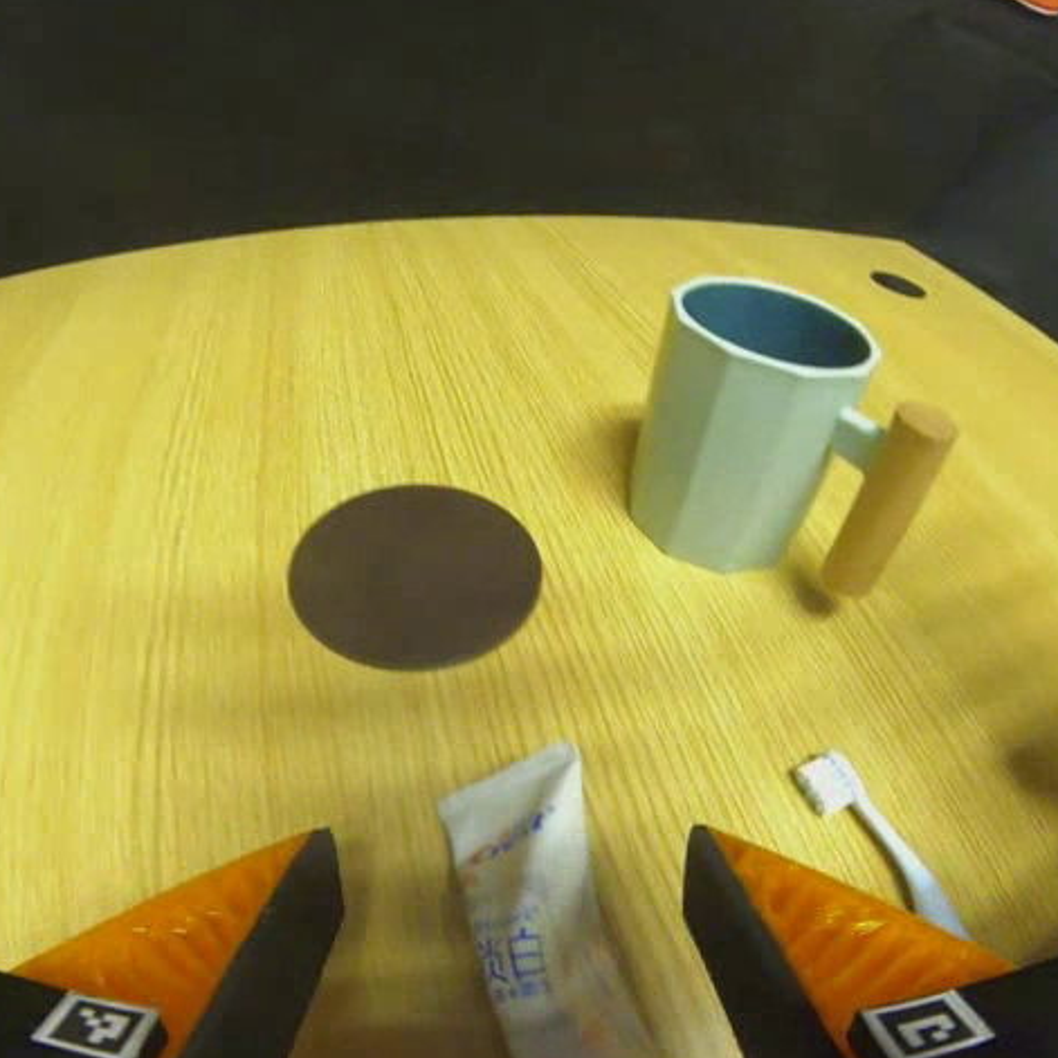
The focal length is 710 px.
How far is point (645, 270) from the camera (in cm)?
54.8
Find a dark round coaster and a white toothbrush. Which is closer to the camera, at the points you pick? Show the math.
Dark round coaster: pixel (414, 569), depth ≈ 29.5 cm
White toothbrush: pixel (834, 778), depth ≈ 22.0 cm
Comparison: 22.0 < 29.5
Answer: white toothbrush
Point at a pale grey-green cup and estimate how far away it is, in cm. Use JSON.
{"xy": [764, 430], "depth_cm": 24.4}
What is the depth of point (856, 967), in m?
0.083
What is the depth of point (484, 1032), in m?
0.158
